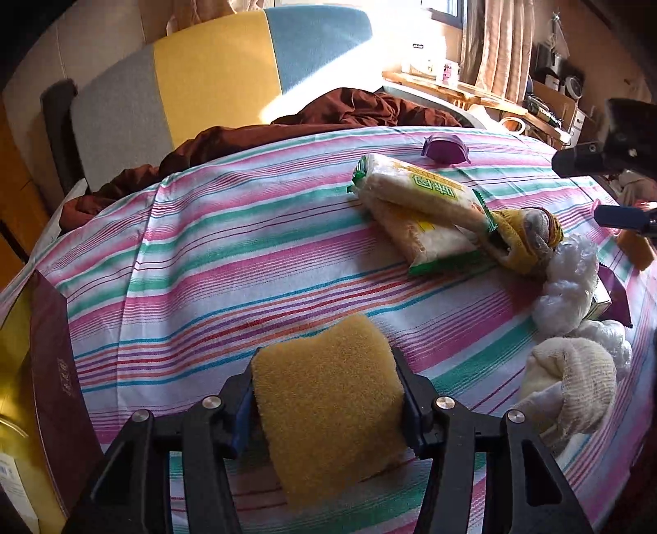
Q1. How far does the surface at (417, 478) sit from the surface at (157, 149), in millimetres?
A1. 944 mm.

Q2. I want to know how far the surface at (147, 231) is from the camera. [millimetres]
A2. 200 mm.

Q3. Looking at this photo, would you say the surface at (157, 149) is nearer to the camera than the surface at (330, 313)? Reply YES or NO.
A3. NO.

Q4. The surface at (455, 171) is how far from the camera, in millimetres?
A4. 249 mm.

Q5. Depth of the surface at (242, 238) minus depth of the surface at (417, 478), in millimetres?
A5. 98 mm.

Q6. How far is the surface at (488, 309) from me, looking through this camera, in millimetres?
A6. 139 mm.

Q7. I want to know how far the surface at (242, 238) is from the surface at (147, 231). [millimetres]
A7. 117 mm.

